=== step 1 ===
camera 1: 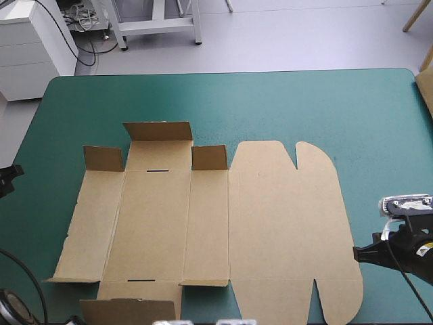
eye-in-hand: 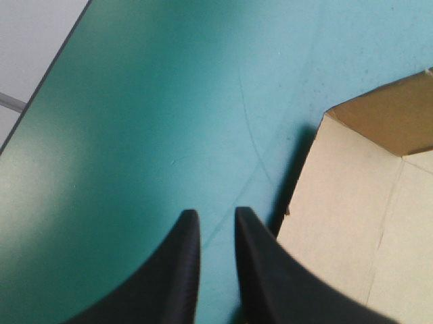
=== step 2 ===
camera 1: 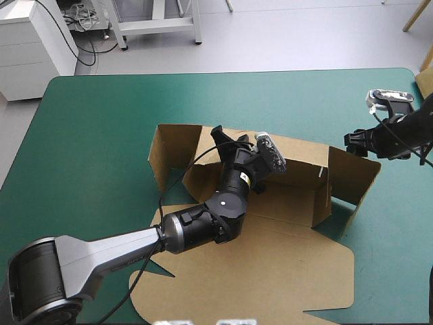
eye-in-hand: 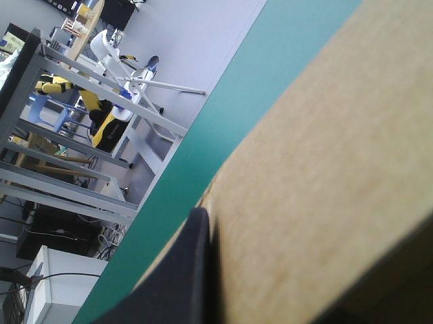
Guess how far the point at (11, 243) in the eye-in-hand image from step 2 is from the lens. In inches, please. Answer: 72.0
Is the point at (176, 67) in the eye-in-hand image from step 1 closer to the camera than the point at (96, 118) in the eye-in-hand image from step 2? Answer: Yes
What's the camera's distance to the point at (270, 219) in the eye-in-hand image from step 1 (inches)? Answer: 11.5
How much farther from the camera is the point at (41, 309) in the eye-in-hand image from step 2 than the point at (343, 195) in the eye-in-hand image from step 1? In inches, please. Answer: 32.7
